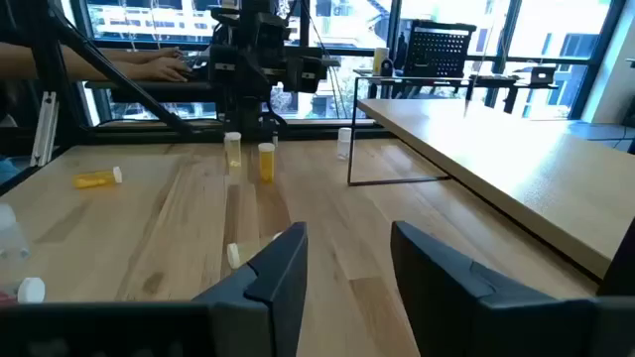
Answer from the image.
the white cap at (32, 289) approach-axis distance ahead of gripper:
13.3 centimeters
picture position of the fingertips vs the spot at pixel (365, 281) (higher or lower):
higher
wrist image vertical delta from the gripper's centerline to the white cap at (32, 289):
13.4 centimeters down
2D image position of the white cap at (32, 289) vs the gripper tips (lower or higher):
lower
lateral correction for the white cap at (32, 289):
27.0 centimeters left
